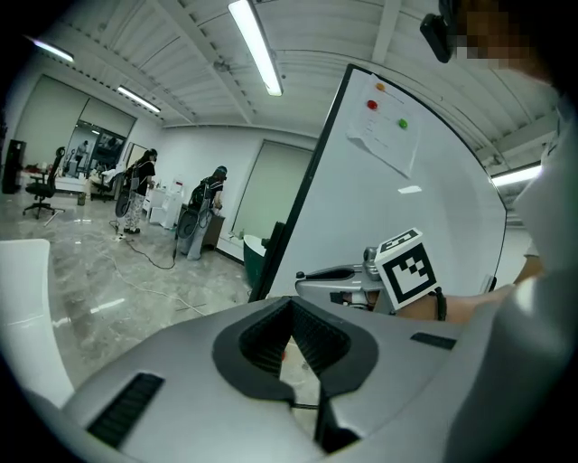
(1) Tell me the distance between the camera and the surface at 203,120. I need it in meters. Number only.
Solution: 2.4
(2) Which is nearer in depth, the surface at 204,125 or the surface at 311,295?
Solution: surface at 311,295
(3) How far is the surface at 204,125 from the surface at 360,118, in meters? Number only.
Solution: 4.0
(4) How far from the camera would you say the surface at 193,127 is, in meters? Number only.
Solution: 2.6
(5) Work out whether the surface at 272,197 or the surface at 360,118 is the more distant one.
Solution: surface at 272,197
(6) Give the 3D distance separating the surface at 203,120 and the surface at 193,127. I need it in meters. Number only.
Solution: 0.4
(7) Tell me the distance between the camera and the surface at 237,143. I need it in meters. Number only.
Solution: 2.5
